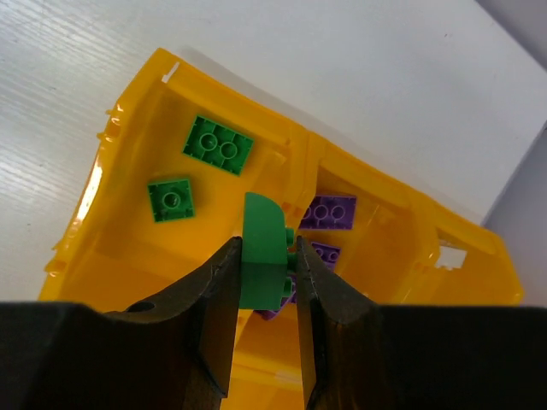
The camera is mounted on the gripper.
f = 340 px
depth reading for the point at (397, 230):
289 mm
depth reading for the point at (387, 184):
281 mm
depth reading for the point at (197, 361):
69 mm
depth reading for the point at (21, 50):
227 mm
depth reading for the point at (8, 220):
252 mm
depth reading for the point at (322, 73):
282 mm
